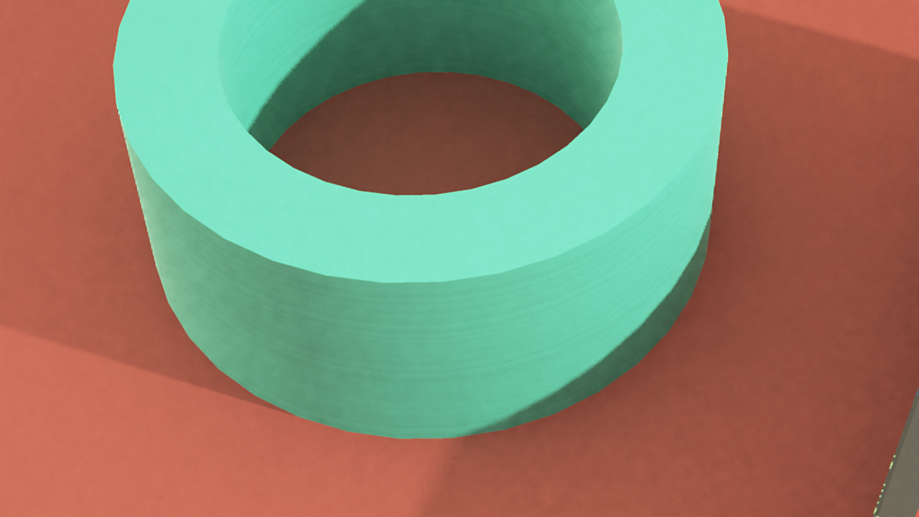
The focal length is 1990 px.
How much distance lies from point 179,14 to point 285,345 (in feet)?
0.225

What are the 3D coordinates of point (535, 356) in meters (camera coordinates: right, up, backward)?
(0.014, -0.018, -0.361)

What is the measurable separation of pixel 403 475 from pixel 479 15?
0.343 ft

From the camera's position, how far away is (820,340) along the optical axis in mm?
386

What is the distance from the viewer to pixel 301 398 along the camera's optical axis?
37.3 centimetres

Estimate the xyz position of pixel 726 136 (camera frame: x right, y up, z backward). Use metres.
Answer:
(0.056, 0.026, -0.420)

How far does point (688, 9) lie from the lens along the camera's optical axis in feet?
1.233

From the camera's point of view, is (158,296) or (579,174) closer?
(579,174)

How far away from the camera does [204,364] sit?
1.272 ft

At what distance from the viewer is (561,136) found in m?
0.422

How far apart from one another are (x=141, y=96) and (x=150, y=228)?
2.7cm

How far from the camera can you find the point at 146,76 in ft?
1.213

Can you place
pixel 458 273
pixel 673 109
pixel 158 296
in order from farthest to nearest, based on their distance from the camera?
pixel 158 296 → pixel 673 109 → pixel 458 273

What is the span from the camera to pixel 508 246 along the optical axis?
0.342 meters

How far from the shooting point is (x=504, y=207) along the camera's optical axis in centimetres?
34.7

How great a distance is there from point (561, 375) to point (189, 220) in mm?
75

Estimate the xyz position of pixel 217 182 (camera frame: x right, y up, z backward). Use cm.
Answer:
(-4.3, 1.3, -35.3)

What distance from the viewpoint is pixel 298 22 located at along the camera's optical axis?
408mm

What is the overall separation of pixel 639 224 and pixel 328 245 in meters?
0.055

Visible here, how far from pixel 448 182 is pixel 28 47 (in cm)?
10.3

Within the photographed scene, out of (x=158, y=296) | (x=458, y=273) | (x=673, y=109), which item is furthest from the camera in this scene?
(x=158, y=296)
